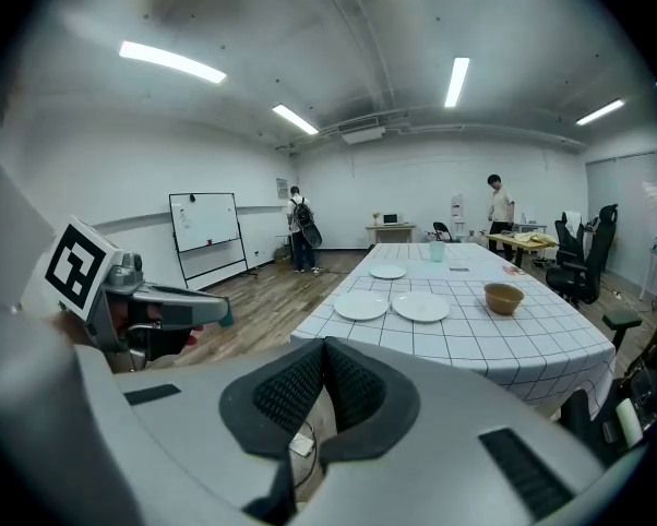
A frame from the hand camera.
Which object, the whiteboard at 204,222 or the surface at 336,267, has more distance to the camera? -> the surface at 336,267
Which of the surface at 288,249 and the surface at 262,332 is the camera farther from? -> the surface at 288,249
Which has more distance from the camera: the surface at 228,135 or the surface at 337,234? -> the surface at 337,234
How much distance separates the camera from the surface at 190,225? Spell it out. -> two hundred ten centimetres
